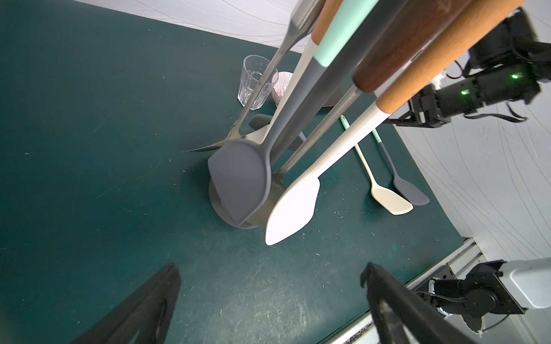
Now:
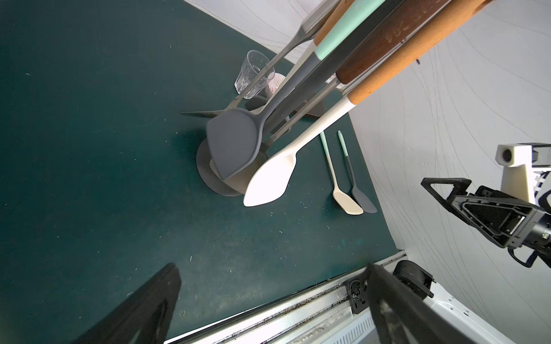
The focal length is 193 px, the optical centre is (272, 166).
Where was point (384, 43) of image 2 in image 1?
[436, 17]
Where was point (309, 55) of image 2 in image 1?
[309, 62]
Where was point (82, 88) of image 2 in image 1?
[81, 152]
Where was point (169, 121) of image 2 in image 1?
[174, 161]
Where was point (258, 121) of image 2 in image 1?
[263, 152]
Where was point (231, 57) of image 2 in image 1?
[229, 68]
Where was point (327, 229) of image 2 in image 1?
[372, 236]
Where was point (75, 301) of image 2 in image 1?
out of view
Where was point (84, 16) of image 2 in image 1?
[73, 74]
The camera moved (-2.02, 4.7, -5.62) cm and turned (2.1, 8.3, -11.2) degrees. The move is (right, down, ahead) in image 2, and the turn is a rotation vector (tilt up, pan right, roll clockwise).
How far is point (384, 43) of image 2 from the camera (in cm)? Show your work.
Match in image 1: (436, 17)
Lens distortion: small, but non-square pixels can throw off triangulation
Depth ≈ 15.0 cm
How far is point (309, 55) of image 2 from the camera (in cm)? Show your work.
Match in image 1: (309, 62)
Lens distortion: small, but non-square pixels can throw off triangulation
Depth ≈ 19.0 cm
